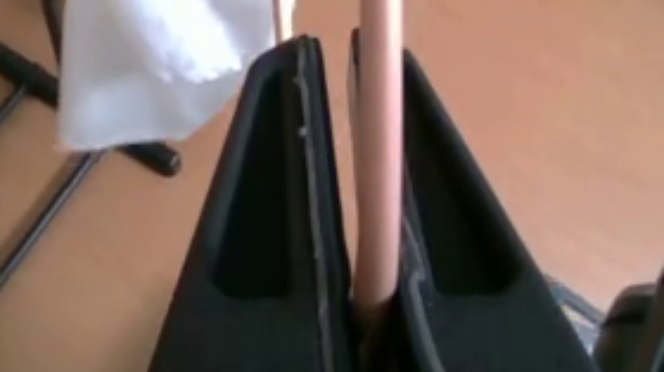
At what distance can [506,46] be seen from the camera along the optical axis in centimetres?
146.1

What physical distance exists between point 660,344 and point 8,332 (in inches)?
37.55

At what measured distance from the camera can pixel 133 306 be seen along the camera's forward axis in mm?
1147

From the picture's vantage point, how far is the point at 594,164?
4.584ft

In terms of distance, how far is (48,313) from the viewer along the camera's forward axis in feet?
3.673

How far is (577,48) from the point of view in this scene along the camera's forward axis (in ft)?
4.863

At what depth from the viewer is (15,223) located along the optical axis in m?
1.148

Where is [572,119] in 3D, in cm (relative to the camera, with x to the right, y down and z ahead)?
(43.0, -12.3, 142.4)

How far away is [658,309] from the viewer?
414 mm

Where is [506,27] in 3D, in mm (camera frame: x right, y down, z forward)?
(329, -305, 1476)

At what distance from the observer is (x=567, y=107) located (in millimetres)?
1433

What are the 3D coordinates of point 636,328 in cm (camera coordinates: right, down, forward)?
(17.0, 7.9, 46.1)

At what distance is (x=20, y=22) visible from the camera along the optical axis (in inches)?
49.71
